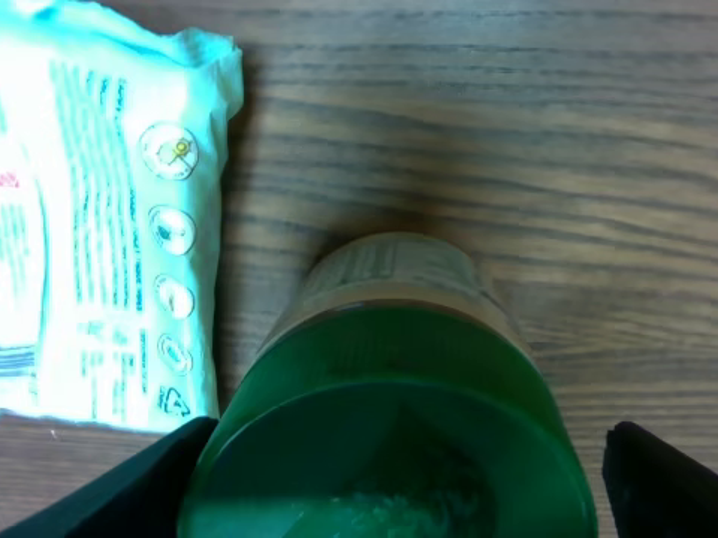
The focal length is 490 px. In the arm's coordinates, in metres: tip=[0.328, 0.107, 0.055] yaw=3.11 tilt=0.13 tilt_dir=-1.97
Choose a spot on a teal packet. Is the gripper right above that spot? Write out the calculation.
Teal packet: pixel (91, 103)
Spot straight below the gripper: (410, 317)
Error right in the picture ≈ -0.070 m
Error up in the picture ≈ 0.065 m
Picture right, in the arm's axes = (cos(yaw), sin(yaw)) = (cos(3.11), sin(3.11)) = (-1.000, 0.032)
Picture up, in the arm's axes = (-sin(yaw), cos(yaw)) = (-0.032, -1.000)
Move = error right * picture right + error up * picture up = -0.070 * (-1.000, 0.032) + 0.065 * (-0.032, -1.000) = (0.068, -0.067) m
Target = tip + move = (0.328, 0.107) + (0.068, -0.067) = (0.396, 0.040) m
Length of the move = sqrt(0.068^2 + (-0.067)^2) = 0.095 m
Lined up (within 0.02 m)? 0.095 >= 0.02, so no
